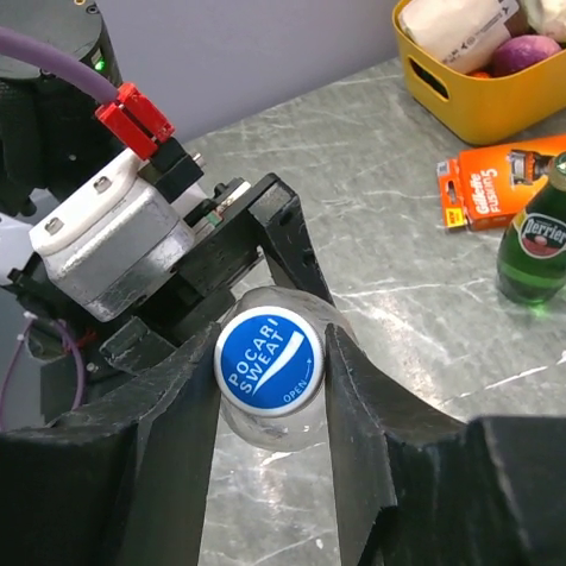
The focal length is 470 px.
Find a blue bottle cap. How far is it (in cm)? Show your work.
Pixel: (269, 351)
Edge pixels: (268, 306), (268, 416)
Apparent size = 416 - 306 = 110 px
Physical size ≈ 3.0 cm
Distance = focal length × physical size / apparent size = 470 × 3.0 / 110 = 12.8 cm
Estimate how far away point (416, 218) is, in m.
0.567
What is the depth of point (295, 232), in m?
0.219
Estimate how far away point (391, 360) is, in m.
0.491
